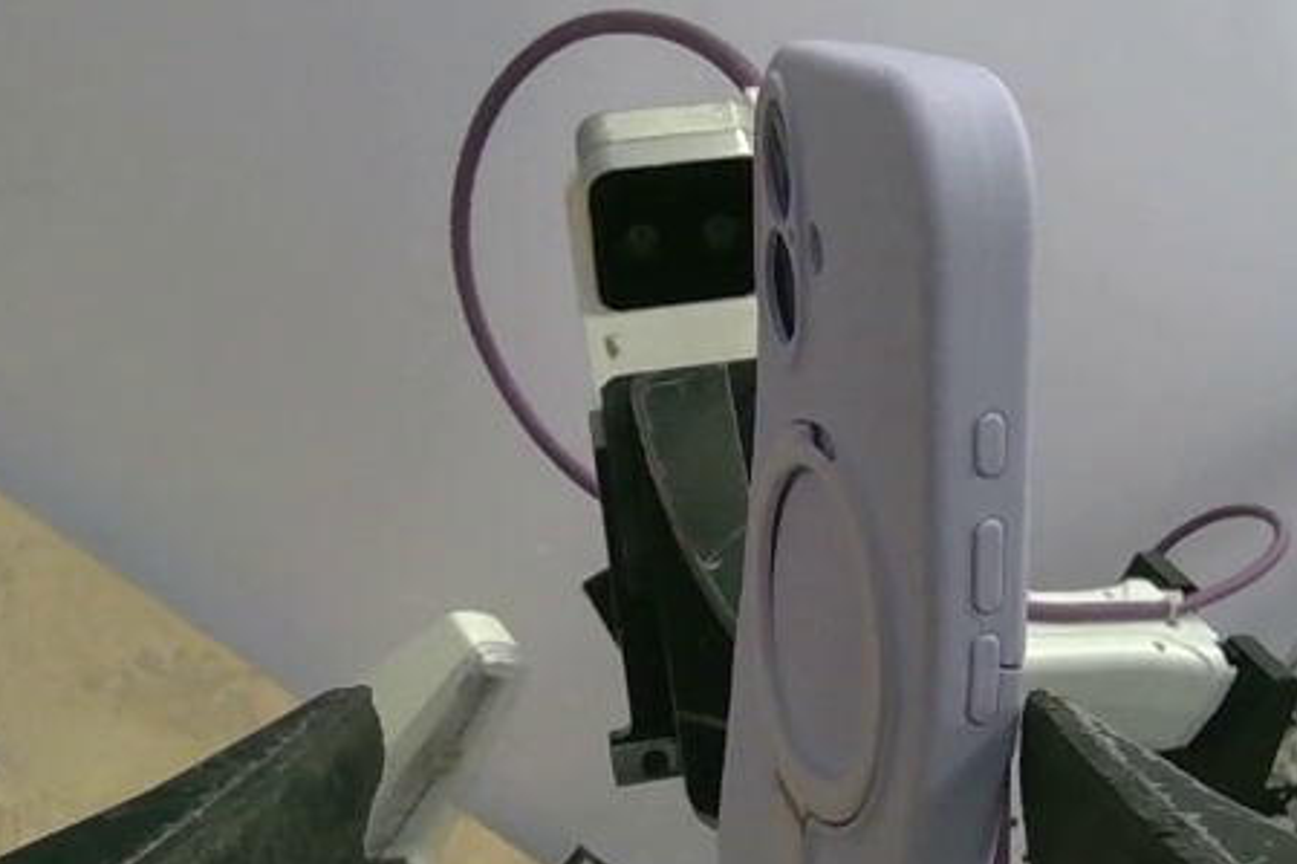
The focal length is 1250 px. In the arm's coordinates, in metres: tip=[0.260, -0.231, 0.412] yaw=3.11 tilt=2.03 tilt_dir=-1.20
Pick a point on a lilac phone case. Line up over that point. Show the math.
Lilac phone case: at (865, 648)
Spot straight below the gripper: (697, 717)
Gap right in the image ≈ 0.010 m
Gap up in the image ≈ -0.001 m
Image right, in the arm's axes = (cos(yaw), sin(yaw)) = (cos(3.11), sin(3.11)) = (-1.000, 0.032)
Image up, in the arm's axes = (-sin(yaw), cos(yaw)) = (-0.032, -1.000)
Move = gap right × image right + gap up × image up = 0.010 × (-1.000, 0.032) + (-0.001) × (-0.032, -1.000) = (-0.010, 0.001) m
Goal = tip + move = (0.260, -0.231) + (-0.010, 0.001) = (0.250, -0.230) m
Length of the move = √((-0.010)² + 0.001²) = 0.010 m
Lined up already (within 0.02 m)? 0.010 < 0.02, so yes
